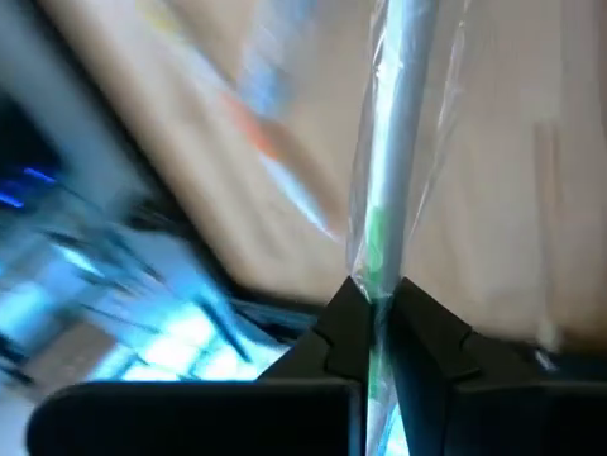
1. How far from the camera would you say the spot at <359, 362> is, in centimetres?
6.3 centimetres.
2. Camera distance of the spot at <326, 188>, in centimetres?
28.2 centimetres.
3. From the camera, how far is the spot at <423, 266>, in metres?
0.283 metres.
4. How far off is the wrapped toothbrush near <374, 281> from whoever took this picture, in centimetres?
9.6 centimetres.
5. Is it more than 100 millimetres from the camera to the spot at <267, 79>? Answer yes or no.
Yes.
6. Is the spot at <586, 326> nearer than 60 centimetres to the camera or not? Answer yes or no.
Yes.
